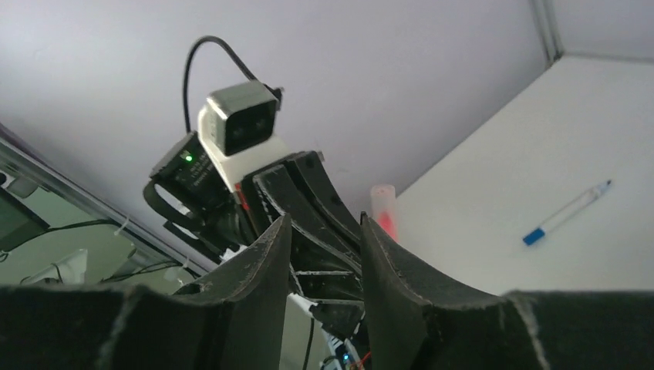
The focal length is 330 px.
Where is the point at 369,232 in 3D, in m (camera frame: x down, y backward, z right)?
(0.017, -0.122, 0.014)

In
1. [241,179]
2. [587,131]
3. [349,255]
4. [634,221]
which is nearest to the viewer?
[349,255]

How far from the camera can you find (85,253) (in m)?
0.57

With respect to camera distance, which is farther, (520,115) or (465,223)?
(520,115)

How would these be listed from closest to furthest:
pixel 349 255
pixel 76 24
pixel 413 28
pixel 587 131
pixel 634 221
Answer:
pixel 349 255 → pixel 634 221 → pixel 76 24 → pixel 587 131 → pixel 413 28

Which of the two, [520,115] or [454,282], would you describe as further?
[520,115]

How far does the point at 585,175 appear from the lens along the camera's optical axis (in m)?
0.57

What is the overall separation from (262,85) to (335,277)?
0.458 feet

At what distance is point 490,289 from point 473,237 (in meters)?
0.11

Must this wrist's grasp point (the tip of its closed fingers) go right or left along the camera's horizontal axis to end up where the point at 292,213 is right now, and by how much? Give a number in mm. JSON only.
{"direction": "left", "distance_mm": 23}

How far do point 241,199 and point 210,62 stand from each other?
1.629 feet

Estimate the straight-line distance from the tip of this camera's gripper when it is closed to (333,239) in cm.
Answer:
6.8

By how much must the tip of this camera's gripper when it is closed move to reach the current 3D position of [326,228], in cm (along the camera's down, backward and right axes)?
(1.2, -6.9, -0.1)

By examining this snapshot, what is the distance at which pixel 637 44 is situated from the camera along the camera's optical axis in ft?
2.20

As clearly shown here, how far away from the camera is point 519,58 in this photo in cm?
83.5

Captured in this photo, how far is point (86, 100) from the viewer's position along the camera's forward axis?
59.0 centimetres

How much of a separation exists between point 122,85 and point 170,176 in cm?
44.6

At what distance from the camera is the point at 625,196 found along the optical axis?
1.673 feet

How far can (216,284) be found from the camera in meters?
0.07

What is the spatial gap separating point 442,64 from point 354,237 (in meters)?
0.69

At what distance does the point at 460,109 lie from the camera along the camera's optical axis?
0.84 metres

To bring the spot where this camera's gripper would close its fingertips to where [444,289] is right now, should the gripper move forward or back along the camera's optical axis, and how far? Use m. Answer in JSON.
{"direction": "back", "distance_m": 0.078}

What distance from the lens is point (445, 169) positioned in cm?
78.2

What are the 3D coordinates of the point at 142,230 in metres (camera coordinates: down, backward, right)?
(0.095, -0.701, -0.398)

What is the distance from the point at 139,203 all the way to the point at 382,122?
56.8cm

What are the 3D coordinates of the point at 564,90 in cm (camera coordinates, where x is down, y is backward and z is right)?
(-20.9, -72.6, 51.7)

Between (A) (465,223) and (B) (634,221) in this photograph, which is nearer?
(B) (634,221)
